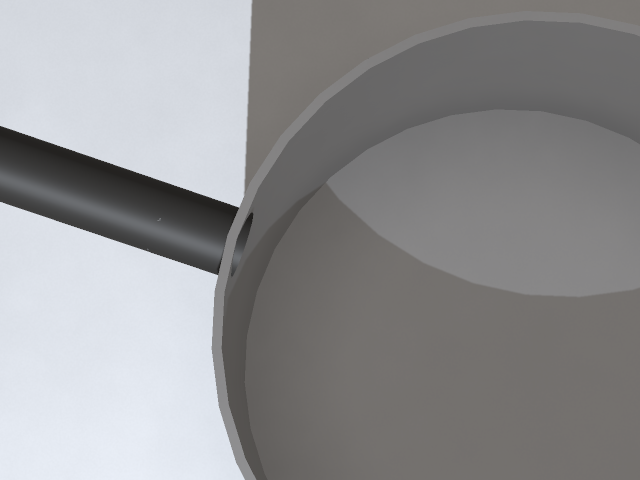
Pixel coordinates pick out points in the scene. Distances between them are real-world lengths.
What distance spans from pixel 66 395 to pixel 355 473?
0.11 meters

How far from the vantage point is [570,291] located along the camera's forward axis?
0.75 m

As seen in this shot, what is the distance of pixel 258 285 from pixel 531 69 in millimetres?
124

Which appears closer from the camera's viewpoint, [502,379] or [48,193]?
[48,193]

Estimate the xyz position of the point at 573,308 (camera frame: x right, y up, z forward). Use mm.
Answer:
(90, -24, 748)

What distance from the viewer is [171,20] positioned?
0.77 metres

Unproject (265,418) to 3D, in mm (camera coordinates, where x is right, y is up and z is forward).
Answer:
(-19, -63, 742)

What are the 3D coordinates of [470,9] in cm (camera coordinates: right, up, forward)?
(5.5, 8.4, 77.0)

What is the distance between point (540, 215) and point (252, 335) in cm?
11.1

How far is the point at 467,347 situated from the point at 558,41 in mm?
128

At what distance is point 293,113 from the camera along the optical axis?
0.76 meters

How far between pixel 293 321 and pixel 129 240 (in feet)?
0.39

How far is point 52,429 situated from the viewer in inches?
29.36

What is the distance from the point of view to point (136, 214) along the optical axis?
2.087 ft

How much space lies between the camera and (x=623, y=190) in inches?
29.73

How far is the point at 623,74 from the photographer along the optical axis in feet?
2.27

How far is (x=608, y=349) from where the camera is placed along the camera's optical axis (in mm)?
746

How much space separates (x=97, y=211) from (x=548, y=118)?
0.20 meters

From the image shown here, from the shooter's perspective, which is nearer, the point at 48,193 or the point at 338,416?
the point at 48,193

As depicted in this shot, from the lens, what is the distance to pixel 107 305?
2.469 ft
